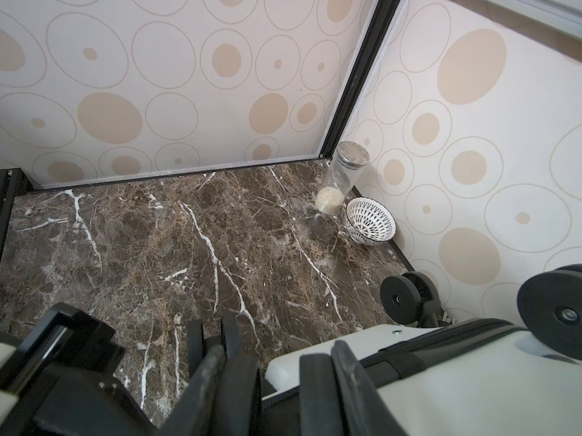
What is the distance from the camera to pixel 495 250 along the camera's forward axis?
1.475ft

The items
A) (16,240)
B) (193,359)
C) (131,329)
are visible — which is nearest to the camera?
(193,359)

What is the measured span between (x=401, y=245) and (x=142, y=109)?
0.64 m

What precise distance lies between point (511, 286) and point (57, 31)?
816 mm

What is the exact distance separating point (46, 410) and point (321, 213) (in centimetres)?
52.4

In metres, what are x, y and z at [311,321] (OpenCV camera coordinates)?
(0.035, 0.168, 0.432)

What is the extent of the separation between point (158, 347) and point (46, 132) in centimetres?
42.0

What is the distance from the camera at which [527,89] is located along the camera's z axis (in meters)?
0.38

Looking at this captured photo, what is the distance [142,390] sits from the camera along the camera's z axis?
1.034 feet

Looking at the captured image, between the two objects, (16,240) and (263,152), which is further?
(263,152)

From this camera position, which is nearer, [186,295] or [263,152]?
[186,295]

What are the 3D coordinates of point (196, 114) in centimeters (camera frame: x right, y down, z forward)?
(-20.8, -21.3, 52.6)

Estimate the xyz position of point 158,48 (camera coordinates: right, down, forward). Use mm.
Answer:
(-231, -276, 412)

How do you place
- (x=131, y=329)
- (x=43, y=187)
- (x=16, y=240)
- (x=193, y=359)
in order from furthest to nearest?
1. (x=43, y=187)
2. (x=16, y=240)
3. (x=131, y=329)
4. (x=193, y=359)

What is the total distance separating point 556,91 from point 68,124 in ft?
2.57

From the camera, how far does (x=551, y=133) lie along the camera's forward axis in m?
0.36

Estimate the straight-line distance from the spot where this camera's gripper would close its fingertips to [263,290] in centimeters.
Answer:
35.5

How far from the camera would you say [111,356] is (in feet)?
0.53

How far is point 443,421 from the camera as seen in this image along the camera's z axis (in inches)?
4.68

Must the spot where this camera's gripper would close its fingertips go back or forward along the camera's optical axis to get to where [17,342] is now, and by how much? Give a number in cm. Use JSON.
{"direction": "forward", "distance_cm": 3.5}

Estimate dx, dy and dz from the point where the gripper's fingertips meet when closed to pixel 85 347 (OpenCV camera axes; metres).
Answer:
(-0.126, 0.026, 0.053)

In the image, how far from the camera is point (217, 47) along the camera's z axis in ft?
1.48

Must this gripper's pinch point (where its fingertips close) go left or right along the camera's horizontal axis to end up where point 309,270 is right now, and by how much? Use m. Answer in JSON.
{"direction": "right", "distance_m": 0.039}

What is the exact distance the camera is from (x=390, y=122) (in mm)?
583

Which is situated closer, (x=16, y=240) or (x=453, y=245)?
(x=16, y=240)

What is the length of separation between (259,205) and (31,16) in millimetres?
441

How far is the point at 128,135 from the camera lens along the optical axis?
494 mm
